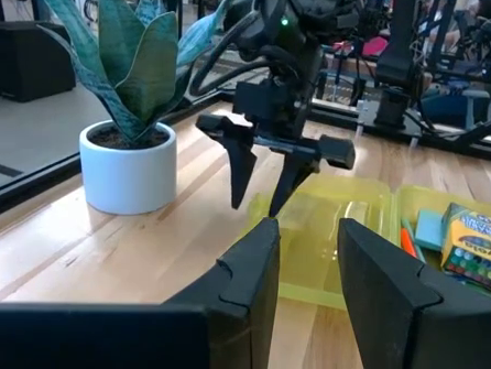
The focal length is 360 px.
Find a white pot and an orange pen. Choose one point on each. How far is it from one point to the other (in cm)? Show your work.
White pot: at (128, 164), depth: about 34.1 cm
Orange pen: at (408, 240), depth: about 37.8 cm
Offset across the image: about 29.3 cm
Depth offset = 37.8 - 34.1 = 3.7 cm
Distance = sqrt(offset across the image^2 + depth offset^2) = sqrt(29.3^2 + 3.7^2) = 29.5 cm
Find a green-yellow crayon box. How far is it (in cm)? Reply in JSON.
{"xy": [489, 249], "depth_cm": 31.3}
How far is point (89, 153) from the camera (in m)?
0.339
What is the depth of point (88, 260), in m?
0.305
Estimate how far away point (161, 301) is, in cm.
27.8
